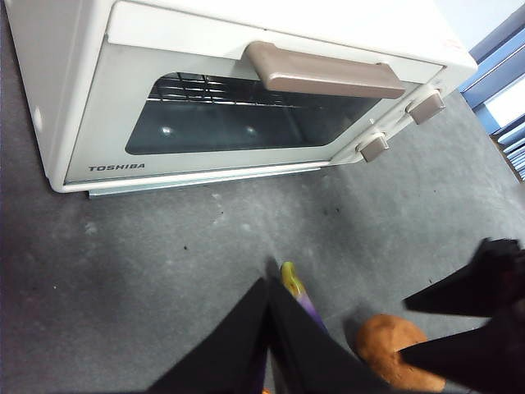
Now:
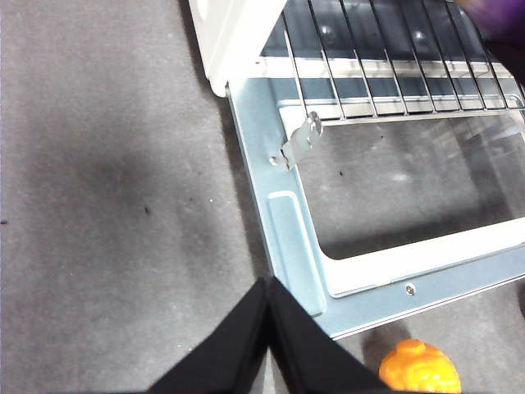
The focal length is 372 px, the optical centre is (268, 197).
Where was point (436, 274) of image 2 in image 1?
hidden
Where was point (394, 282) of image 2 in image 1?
hidden
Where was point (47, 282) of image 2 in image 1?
out of view
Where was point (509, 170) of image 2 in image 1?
[331, 229]
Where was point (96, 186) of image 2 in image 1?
out of view
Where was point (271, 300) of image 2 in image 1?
on the gripper
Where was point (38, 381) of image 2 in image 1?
out of view
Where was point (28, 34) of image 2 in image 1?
out of view
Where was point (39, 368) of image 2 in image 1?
out of view
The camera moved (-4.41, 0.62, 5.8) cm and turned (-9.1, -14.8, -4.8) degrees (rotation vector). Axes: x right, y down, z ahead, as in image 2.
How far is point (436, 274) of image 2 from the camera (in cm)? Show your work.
Match in image 1: hidden, so can't triangulate
Depth ≈ 24.2 cm
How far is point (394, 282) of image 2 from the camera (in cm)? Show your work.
Match in image 1: hidden, so can't triangulate
Depth ≈ 23.1 cm
